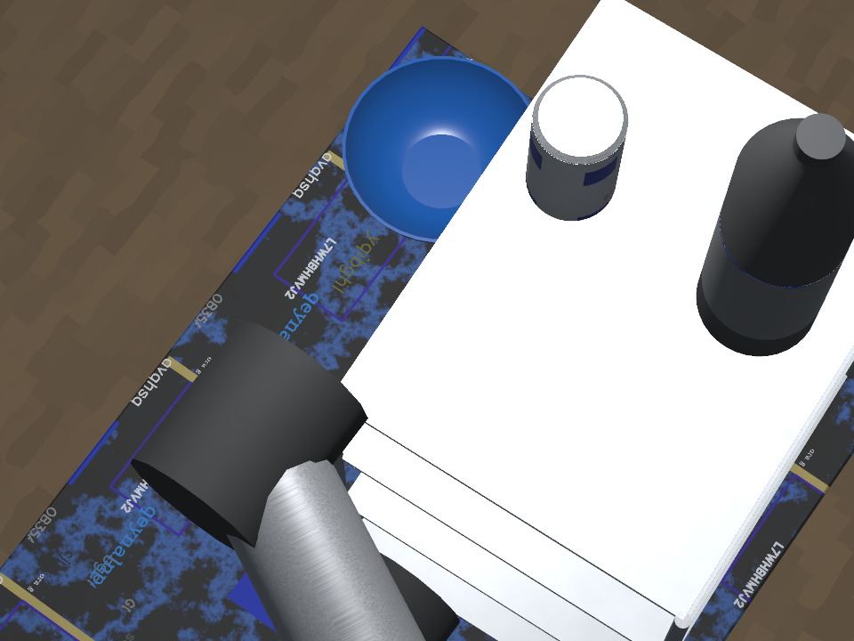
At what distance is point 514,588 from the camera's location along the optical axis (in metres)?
2.12

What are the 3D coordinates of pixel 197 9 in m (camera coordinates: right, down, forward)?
(-0.297, -0.403, 3.391)

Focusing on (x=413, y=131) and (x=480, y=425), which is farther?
(x=413, y=131)

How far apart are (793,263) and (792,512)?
26.48 inches

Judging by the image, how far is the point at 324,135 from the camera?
10.951 ft

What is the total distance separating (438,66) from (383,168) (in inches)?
4.15

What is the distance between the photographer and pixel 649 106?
1.92 metres

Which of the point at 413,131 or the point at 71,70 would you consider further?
the point at 71,70

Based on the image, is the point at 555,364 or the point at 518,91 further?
the point at 518,91

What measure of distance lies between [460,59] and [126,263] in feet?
3.33

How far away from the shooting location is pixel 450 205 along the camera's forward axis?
2387 millimetres

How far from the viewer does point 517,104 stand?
2370 millimetres

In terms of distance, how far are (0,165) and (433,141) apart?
107.0 cm

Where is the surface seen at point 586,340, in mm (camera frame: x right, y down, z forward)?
(114, 14, 1867)

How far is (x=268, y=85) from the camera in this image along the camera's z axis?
3.36 metres

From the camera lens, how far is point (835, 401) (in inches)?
91.96

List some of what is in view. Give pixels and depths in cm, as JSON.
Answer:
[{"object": "can", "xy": [576, 147], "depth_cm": 178.1}]

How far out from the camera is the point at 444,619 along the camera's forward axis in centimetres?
205.3
